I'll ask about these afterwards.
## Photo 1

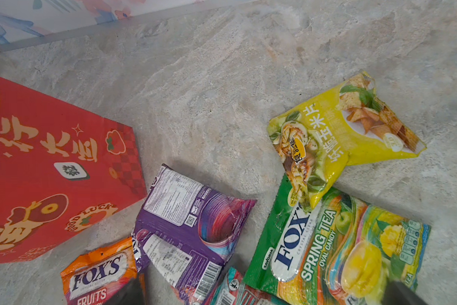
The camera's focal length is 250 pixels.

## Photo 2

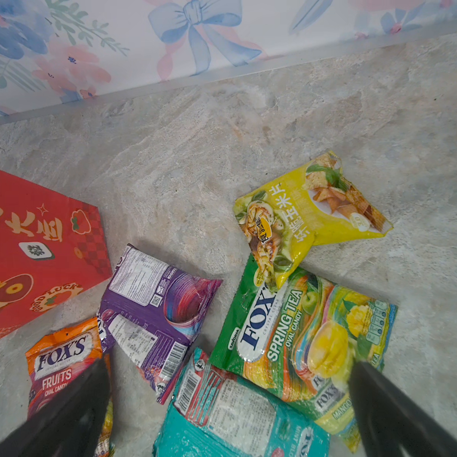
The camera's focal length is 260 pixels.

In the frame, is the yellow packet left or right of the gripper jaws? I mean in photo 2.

right

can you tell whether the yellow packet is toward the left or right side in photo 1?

right

